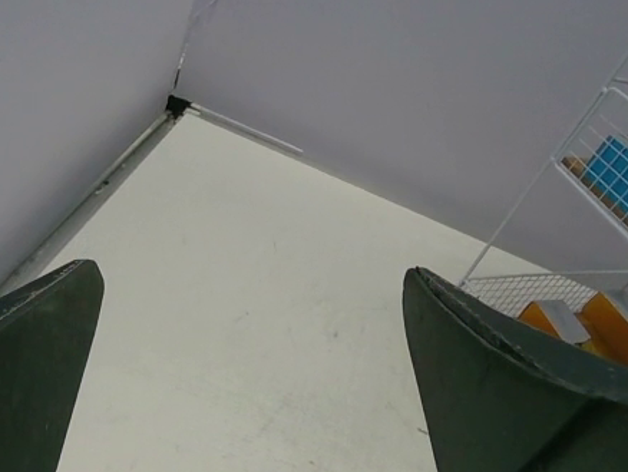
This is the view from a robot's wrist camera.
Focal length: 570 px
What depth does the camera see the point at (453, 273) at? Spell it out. twenty-nine inches
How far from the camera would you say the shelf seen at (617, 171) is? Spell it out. eighteen inches
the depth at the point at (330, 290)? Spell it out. twenty-five inches
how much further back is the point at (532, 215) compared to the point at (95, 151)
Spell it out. eight inches
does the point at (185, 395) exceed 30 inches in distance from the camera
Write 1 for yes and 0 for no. 0
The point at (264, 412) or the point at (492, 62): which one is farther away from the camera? the point at (492, 62)
